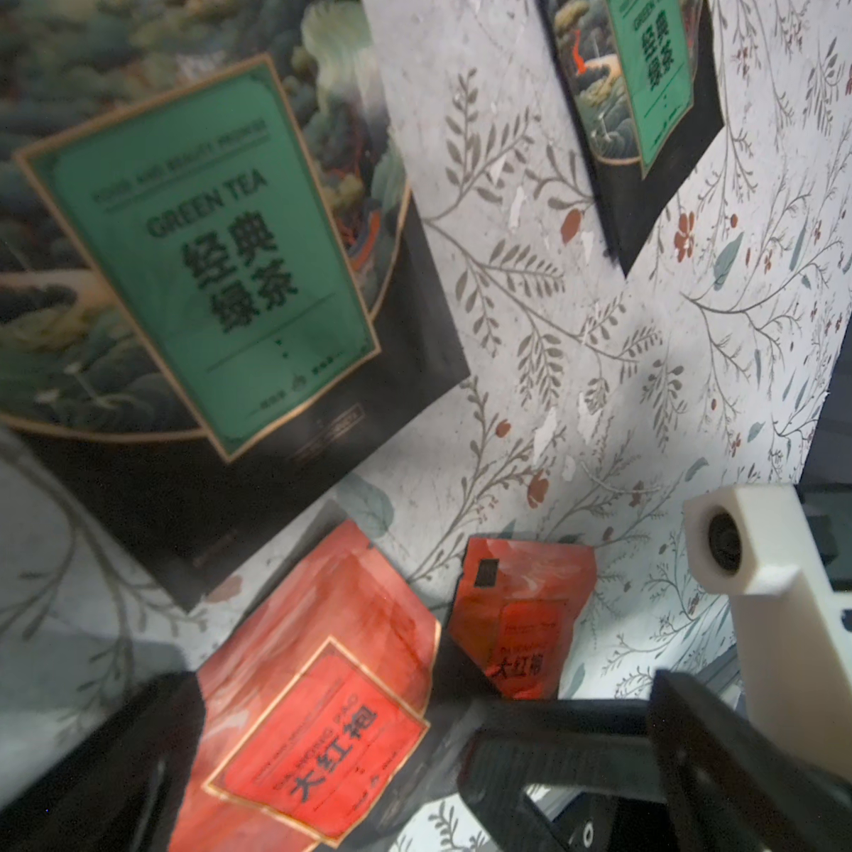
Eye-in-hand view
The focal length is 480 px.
L/R offset to the red bag at (525, 587) from the tips? Give it in cm. Round it. Reply in plain English.
Answer: For the red bag at (525, 587): 4 centimetres to the right.
Would the red bag at (525, 587) remain out ahead of the end effector after it moves 11 centimetres forward? Reply YES or NO.
Answer: NO
